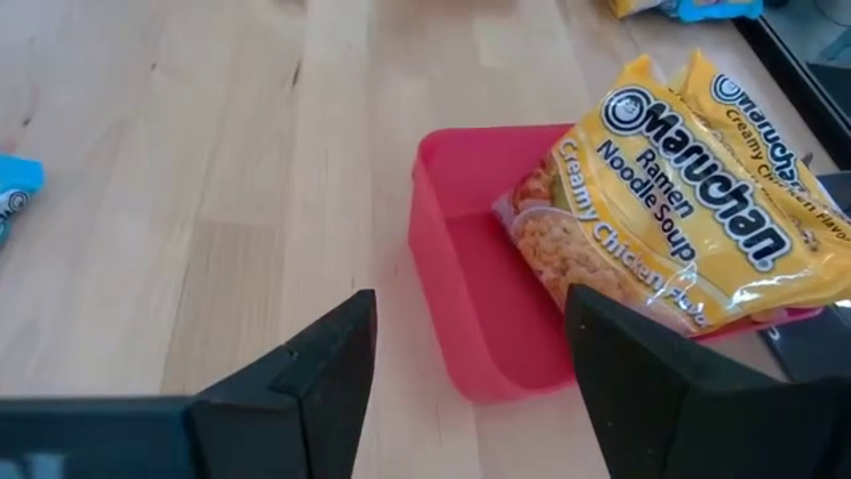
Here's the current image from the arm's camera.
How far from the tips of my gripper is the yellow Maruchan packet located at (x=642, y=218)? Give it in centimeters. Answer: 13.1
